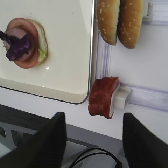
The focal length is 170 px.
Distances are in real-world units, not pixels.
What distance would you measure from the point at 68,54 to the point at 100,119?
0.454 ft

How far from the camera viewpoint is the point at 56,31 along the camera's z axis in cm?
31.6

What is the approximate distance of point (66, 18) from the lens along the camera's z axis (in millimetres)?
302

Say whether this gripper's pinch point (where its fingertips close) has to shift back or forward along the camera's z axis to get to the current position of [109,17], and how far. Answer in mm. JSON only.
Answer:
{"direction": "forward", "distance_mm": 62}

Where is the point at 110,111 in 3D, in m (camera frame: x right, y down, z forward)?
(0.039, 0.041, 0.249)

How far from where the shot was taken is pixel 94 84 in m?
0.259

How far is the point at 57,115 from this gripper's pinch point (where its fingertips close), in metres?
0.027

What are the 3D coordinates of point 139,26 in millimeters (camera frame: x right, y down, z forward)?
(61, -63, 182)

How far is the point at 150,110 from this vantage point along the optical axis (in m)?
0.283

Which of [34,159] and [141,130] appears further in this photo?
[141,130]

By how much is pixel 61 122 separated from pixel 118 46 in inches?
7.98

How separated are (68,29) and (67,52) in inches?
1.65

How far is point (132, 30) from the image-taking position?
189 millimetres

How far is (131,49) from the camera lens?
270 millimetres

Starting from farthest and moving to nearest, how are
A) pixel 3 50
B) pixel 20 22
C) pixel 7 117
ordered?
1. pixel 7 117
2. pixel 3 50
3. pixel 20 22

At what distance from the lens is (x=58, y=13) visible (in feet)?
1.001

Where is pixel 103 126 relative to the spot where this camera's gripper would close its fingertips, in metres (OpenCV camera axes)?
(0.031, 0.052, 0.210)

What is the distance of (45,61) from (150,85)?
202 mm

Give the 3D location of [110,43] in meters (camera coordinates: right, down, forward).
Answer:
(0.034, -0.051, 0.214)

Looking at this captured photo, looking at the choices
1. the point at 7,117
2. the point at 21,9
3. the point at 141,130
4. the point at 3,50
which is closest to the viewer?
the point at 141,130

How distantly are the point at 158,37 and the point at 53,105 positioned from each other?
0.793 ft

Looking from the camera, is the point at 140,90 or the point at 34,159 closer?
the point at 34,159

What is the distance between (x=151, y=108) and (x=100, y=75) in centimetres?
10.2

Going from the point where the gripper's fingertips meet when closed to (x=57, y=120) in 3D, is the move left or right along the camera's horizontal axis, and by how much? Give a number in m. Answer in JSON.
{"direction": "left", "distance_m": 0.023}

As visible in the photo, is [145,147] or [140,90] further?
[140,90]

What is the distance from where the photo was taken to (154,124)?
286 mm

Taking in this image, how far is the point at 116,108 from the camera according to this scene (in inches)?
12.16
